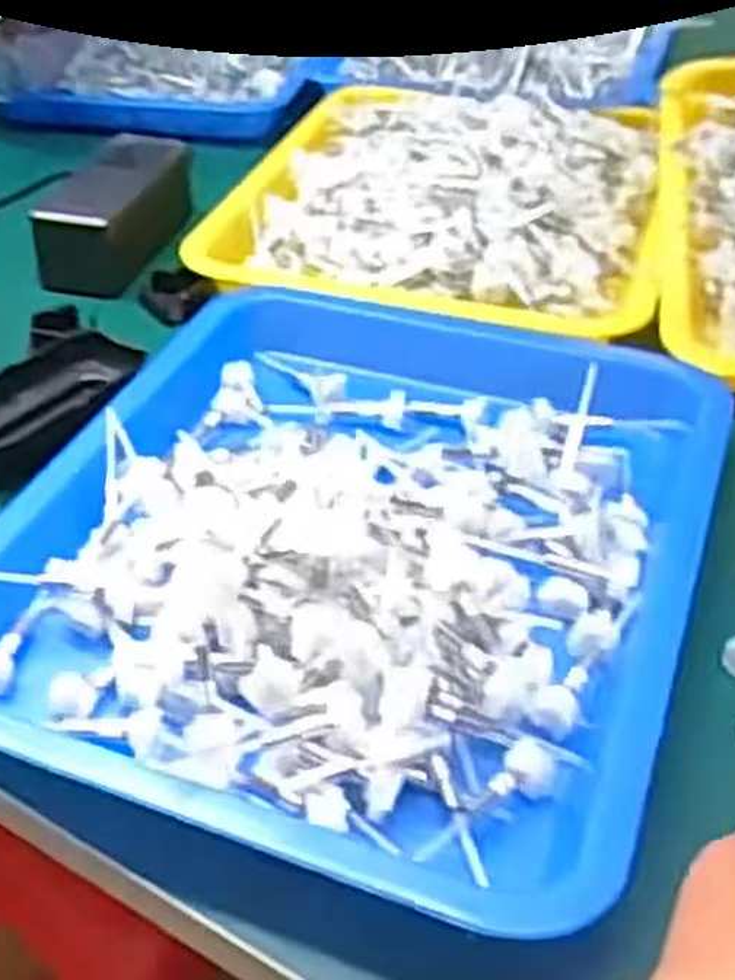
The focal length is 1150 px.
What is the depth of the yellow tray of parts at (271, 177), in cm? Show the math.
Edge pixels: (178, 247), (659, 287)
True size ≈ 29.4 cm
Apparent size = √((659 - 178)² + (287 - 247)²) = 483 px
Distance = focal length · true size / apparent size = 1150 · 29.4 / 483 = 70.0 cm
